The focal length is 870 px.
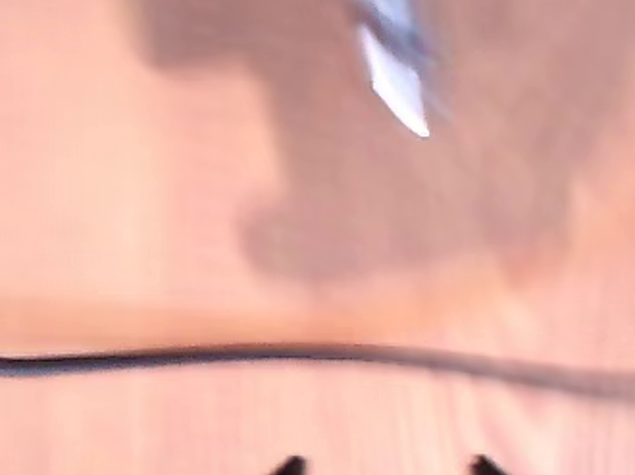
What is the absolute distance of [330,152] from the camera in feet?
0.79

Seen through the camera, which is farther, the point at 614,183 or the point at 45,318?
the point at 614,183

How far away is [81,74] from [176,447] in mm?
96

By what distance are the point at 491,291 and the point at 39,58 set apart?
0.13 m

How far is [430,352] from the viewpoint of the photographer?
0.791 feet

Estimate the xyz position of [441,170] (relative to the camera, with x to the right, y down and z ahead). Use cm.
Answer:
(3.5, -1.9, 24.9)

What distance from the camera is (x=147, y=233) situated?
22.4cm

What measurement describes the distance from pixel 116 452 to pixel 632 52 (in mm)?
192

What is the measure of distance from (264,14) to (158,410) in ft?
0.35

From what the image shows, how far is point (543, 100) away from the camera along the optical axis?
260 mm

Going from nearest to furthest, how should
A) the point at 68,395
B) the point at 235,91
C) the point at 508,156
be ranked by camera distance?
the point at 68,395
the point at 235,91
the point at 508,156

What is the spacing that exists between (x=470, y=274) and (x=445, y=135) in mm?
40

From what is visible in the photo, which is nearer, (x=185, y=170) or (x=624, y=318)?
(x=185, y=170)

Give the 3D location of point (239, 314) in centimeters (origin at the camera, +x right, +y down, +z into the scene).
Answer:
(-2.0, 2.0, 22.8)

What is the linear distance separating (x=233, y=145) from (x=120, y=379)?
0.07m

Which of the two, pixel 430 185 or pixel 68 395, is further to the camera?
pixel 430 185

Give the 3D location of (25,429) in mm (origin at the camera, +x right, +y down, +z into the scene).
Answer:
(-69, 46, 211)

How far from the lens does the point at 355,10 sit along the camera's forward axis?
24.7cm

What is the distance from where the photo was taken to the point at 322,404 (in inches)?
9.08

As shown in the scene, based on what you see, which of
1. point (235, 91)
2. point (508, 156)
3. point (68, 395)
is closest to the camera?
point (68, 395)

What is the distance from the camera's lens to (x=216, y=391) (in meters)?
0.22

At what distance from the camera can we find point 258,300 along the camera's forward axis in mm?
230

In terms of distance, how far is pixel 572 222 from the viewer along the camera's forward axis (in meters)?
0.26
